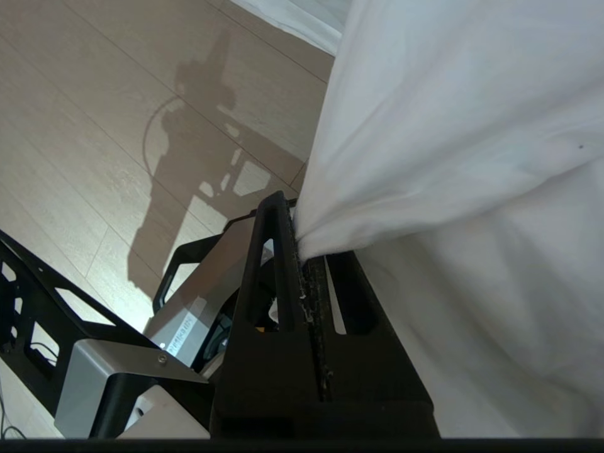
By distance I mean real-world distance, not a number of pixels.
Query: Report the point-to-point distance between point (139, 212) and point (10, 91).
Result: 63.4 cm.
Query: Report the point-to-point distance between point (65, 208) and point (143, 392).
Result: 99.9 cm.
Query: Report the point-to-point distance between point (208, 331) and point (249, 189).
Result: 34.3 cm.
